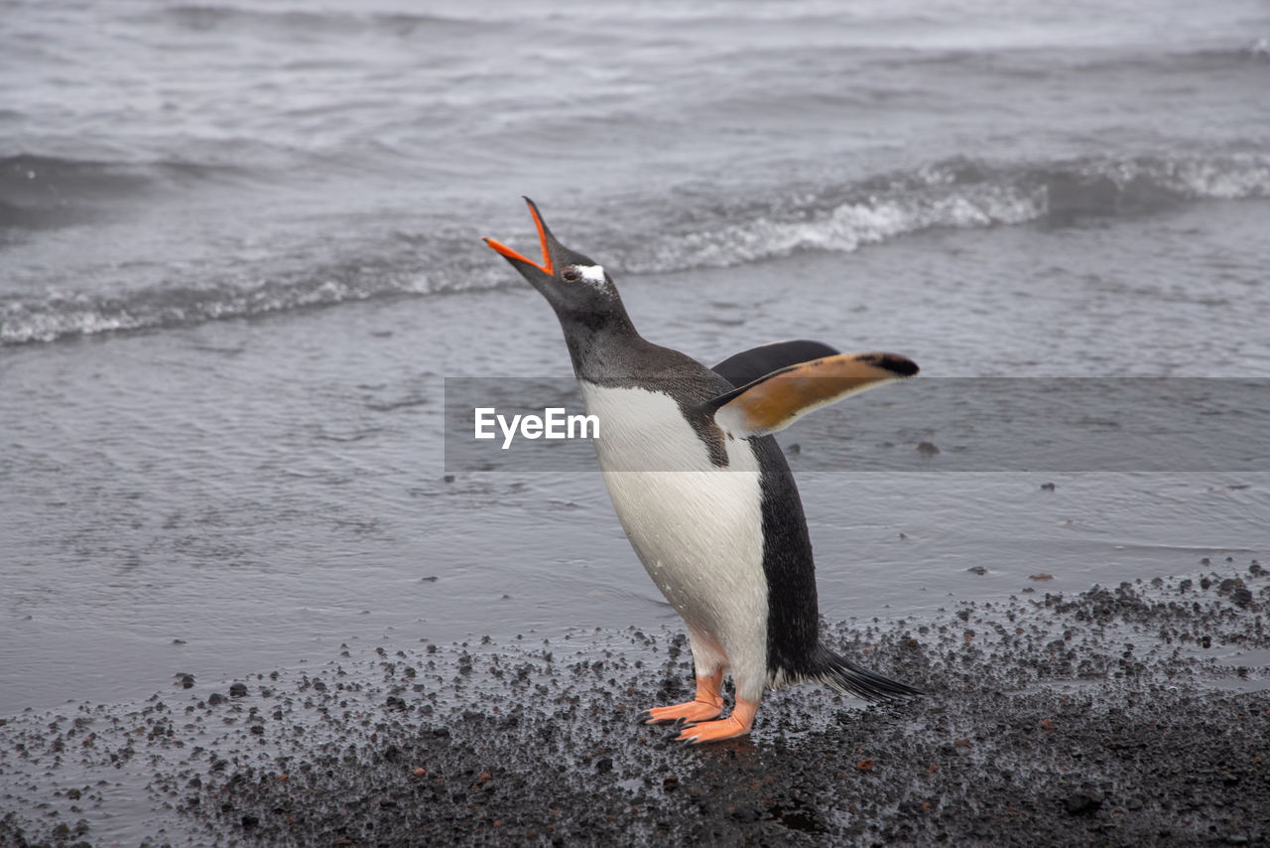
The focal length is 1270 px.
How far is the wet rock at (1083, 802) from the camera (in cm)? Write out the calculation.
Edge pixels: (1063, 807), (1103, 798)
True size ≈ 9.6 cm
Apparent size = √((1103 − 1063)² + (807 − 798)²) = 41 px
Distance from the camera = focal length × true size / apparent size = 1270 × 9.6 / 41 = 297.4 cm
